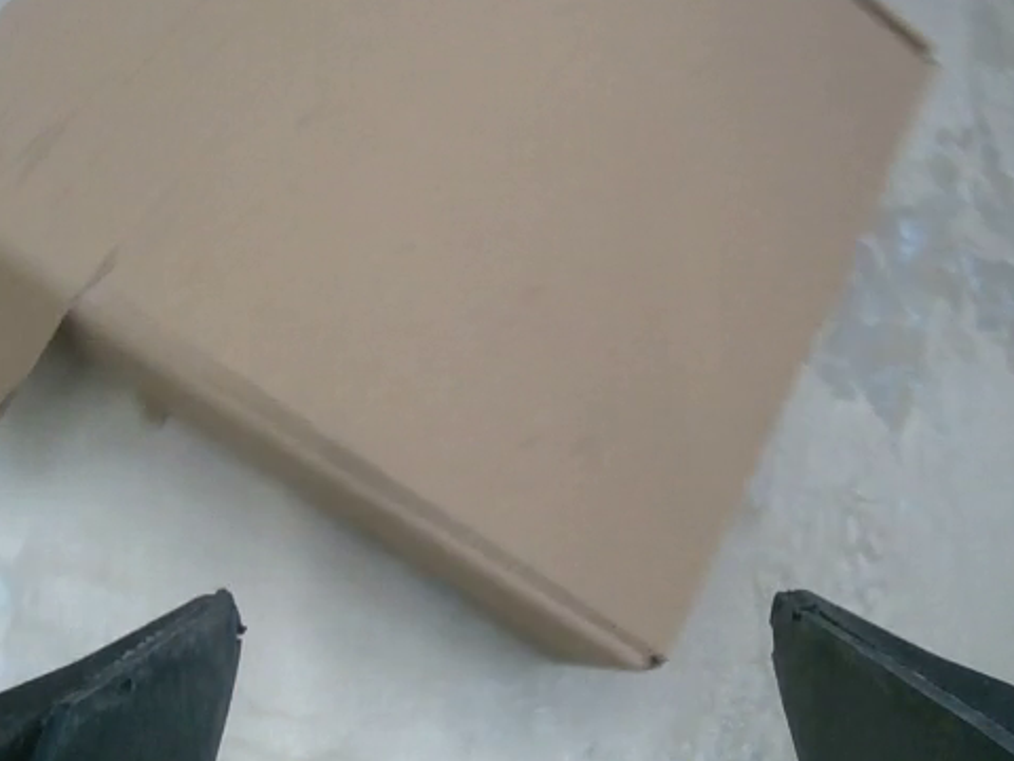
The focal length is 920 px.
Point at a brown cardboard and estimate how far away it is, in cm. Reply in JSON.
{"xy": [417, 170], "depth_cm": 26.2}
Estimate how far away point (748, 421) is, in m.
0.282
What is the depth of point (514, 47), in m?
0.282
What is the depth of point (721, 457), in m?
0.275
